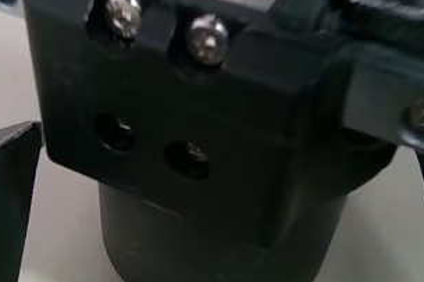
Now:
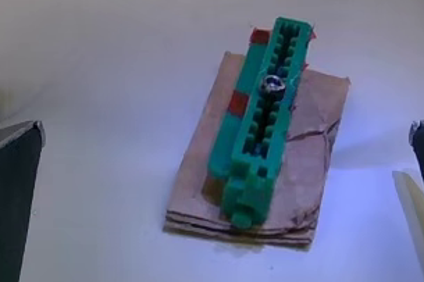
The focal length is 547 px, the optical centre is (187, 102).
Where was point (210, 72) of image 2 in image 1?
out of view
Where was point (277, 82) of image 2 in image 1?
out of view
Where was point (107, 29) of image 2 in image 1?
hidden
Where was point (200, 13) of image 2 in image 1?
out of view
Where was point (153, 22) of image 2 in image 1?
out of view
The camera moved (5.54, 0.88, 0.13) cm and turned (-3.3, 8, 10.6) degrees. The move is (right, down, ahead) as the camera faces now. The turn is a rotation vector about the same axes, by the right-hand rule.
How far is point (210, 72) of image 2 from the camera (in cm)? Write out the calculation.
Match in image 1: out of view, so can't triangulate
Depth ≈ 12.9 cm
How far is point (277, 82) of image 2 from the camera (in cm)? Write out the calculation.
Match in image 1: out of view, so can't triangulate
Depth ≈ 10.3 cm
